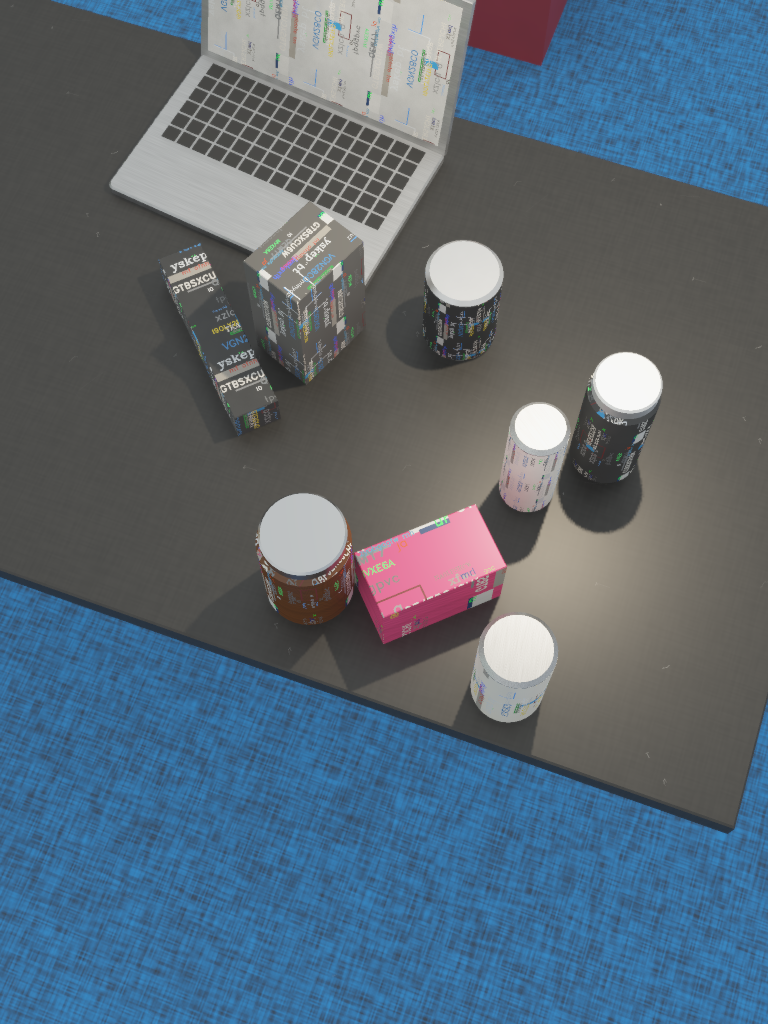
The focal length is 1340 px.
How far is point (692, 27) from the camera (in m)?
2.61
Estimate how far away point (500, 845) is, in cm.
200.0
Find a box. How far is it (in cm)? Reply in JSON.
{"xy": [220, 340], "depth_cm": 131.8}
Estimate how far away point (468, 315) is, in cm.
127.0
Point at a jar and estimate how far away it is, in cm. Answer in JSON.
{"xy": [615, 417], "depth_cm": 117.9}
